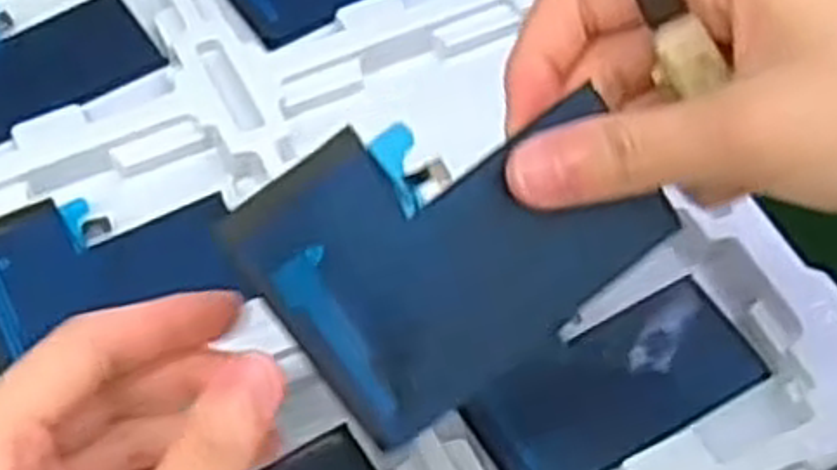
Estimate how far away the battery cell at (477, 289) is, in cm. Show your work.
Edges: (358, 423), (660, 193)
Actual span ~ 8.7 cm
Span in pixels = sqrt((660 - 358)**2 + (423 - 193)**2) = 380 px
Focal length ~ 1160 px
Depth = focal length * actual span / span in pixels = 1160 * 8.7 / 380 = 26.6 cm
